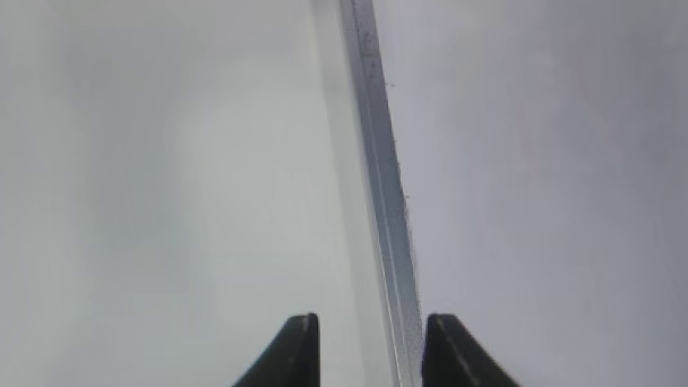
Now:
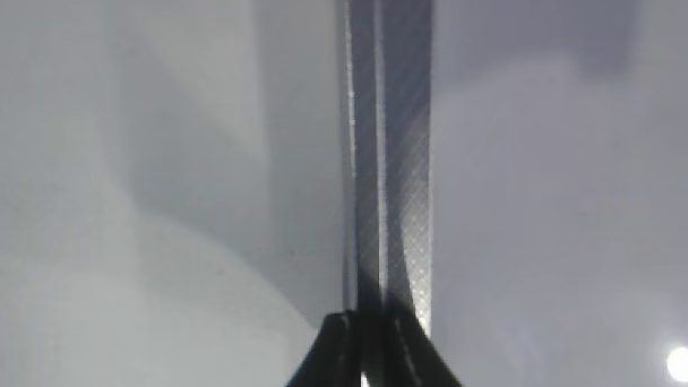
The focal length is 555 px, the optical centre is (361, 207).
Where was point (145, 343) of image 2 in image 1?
[255, 77]
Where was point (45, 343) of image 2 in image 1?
[214, 78]
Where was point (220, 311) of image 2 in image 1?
[287, 61]
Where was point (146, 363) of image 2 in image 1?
[255, 88]
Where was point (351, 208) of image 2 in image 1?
[339, 6]
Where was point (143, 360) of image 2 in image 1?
[254, 86]
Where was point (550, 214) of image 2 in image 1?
[427, 5]
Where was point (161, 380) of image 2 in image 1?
[261, 97]
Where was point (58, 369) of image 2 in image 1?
[218, 91]
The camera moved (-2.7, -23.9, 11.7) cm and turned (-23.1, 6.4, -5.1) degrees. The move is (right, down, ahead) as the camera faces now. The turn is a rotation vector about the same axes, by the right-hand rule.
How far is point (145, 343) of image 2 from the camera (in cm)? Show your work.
Match in image 1: (255, 77)
Lens distortion: small
Corrected for the turn = (255, 77) rotated by (23.1, -6.4, 5.1) degrees = (184, -225)
Disparity in y = -225 - 343 = -568 px
Pixels from centre = -225 - 207 = -432 px
Depth = (focal length * move down - pixels from centre * move ahead) / disparity = (555 * (-23.9) - (-432) * 11.7) / (-568) = (-13264.5 - (-5054.4)) / (-568) = -8210.1 / (-568) = 14.5 cm
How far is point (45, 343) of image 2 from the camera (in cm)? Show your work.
Match in image 1: (214, 78)
Lens distortion: small
Corrected for the turn = (214, 78) rotated by (23.1, -6.4, 5.1) degrees = (131, -232)
Disparity in y = -232 - 343 = -575 px
Pixels from centre = -232 - 207 = -439 px
Depth = (focal length * move down - pixels from centre * move ahead) / disparity = (555 * (-23.9) - (-439) * 11.7) / (-575) = (-13264.5 - (-5136.3)) / (-575) = -8128.2 / (-575) = 14.1 cm
